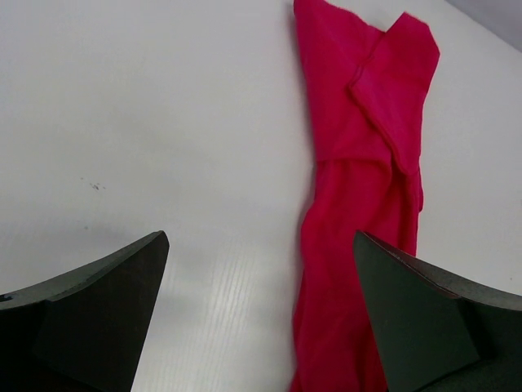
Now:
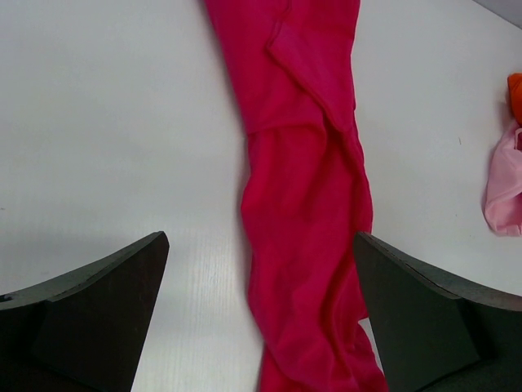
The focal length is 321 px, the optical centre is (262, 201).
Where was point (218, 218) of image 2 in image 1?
[279, 233]
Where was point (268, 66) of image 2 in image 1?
[347, 104]
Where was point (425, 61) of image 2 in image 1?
[494, 121]
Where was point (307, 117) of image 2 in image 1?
[376, 154]
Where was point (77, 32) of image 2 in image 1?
[190, 53]
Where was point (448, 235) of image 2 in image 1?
hidden
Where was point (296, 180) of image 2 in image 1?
[357, 211]
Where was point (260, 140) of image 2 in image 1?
[329, 169]
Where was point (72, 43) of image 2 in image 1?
[184, 62]
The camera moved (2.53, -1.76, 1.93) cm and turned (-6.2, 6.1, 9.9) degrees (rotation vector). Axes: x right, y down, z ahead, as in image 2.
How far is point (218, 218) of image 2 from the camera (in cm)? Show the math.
Match in image 1: (279, 233)
Lens distortion: small
Corrected for the turn = (279, 233) rotated by (6.2, -6.1, -9.9) degrees = (247, 198)
Shift in x = 247 − 218 = 29 px
Pixels from centre = 247 − 262 = -15 px
Depth = (focal length × move right − pixels from centre × move ahead) ÷ shift = (321 × 2.53 − (-15) × 1.93) ÷ 29 = (812.13 − (-28.95)) ÷ 29 = 841.08 ÷ 29 = 29.0 cm
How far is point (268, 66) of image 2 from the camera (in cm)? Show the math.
Match in image 1: (347, 104)
Lens distortion: small
Corrected for the turn = (347, 104) rotated by (6.2, -6.1, -9.9) degrees = (293, 56)
Shift in x = 293 − 268 = 25 px
Pixels from centre = 293 − 262 = 31 px
Depth = (focal length × move right − pixels from centre × move ahead) ÷ shift = (321 × 2.53 − 31 × 1.93) ÷ 25 = (812.13 − 59.83) ÷ 25 = 752.3 ÷ 25 = 30.1 cm
